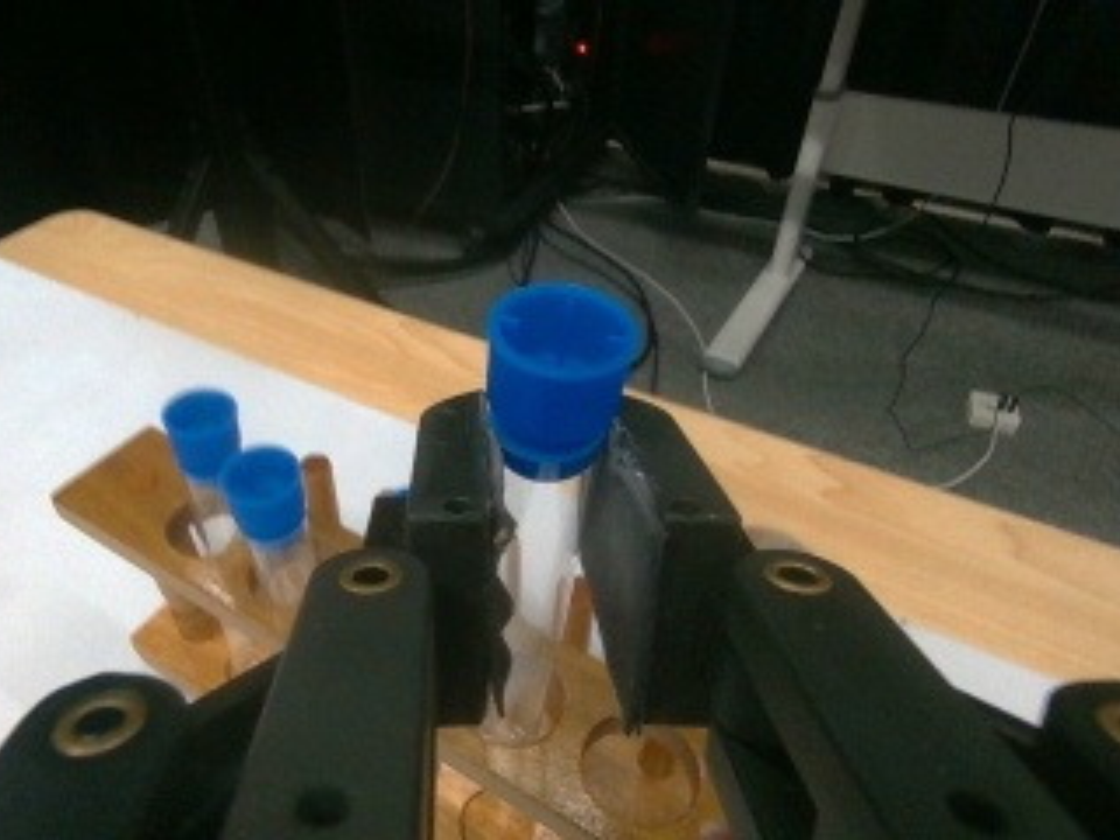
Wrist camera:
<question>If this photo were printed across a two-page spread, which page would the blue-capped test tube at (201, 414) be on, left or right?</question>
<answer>left</answer>
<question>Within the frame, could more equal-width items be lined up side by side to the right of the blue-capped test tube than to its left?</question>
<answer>yes</answer>
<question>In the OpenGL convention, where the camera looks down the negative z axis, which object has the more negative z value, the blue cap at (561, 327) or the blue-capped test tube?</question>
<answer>the blue-capped test tube</answer>
